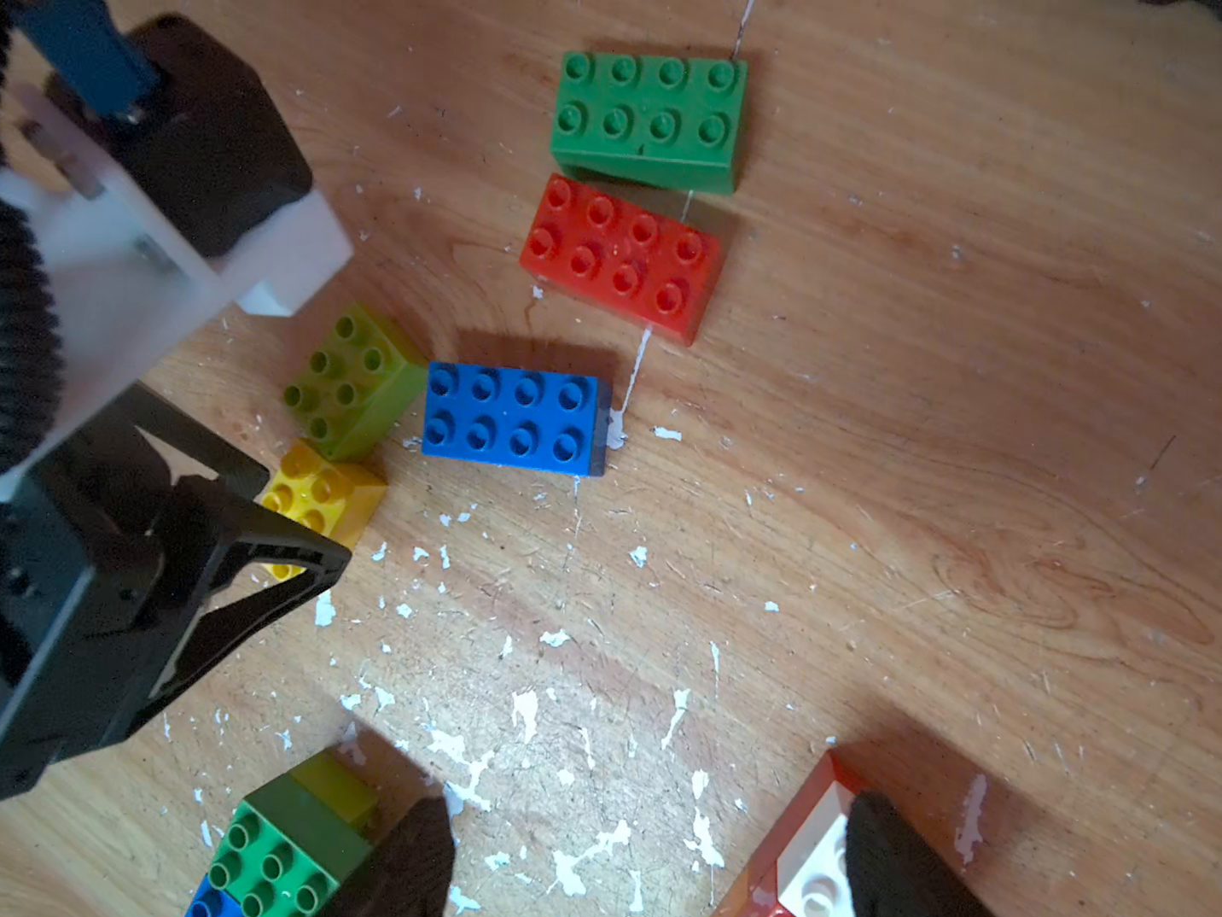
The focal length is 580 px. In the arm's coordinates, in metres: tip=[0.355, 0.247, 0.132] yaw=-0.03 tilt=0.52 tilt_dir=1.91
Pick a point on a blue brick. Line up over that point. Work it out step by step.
Blue brick: pixel (507, 417)
Going straight down, the gripper lands at: (722, 658)
Error right in the image ≈ -0.074 m
Error up in the image ≈ 0.081 m
Image right, in the arm's axes = (cos(yaw), sin(yaw)) = (cos(-0.03), sin(-0.03)) = (1.000, -0.030)
Image up, in the arm's axes = (-sin(yaw), cos(yaw)) = (0.030, 1.000)
Move = error right * image right + error up * image up = -0.074 * (1.000, -0.030) + 0.081 * (0.030, 1.000) = (-0.072, 0.083) m
New position = tip + move = (0.355, 0.247) + (-0.072, 0.083) = (0.283, 0.330) m
Length of the move = sqrt((-0.072)^2 + 0.083^2) = 0.110 m
Lined up already (within 0.02 m)? 0.110 >= 0.02, so no
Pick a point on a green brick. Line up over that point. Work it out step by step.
Green brick: pixel (648, 115)
Going straight down, the gripper lands at: (722, 658)
Error right in the image ≈ -0.023 m
Error up in the image ≈ 0.172 m
Image right, in the arm's axes = (cos(yaw), sin(yaw)) = (cos(-0.03), sin(-0.03)) = (1.000, -0.030)
Image up, in the arm's axes = (-sin(yaw), cos(yaw)) = (0.030, 1.000)
Move = error right * image right + error up * image up = -0.023 * (1.000, -0.030) + 0.172 * (0.030, 1.000) = (-0.018, 0.173) m
New position = tip + move = (0.355, 0.247) + (-0.018, 0.173) = (0.337, 0.420) m
Length of the move = sqrt((-0.018)^2 + 0.173^2) = 0.174 m
Lined up already (within 0.02 m)? 0.174 >= 0.02, so no
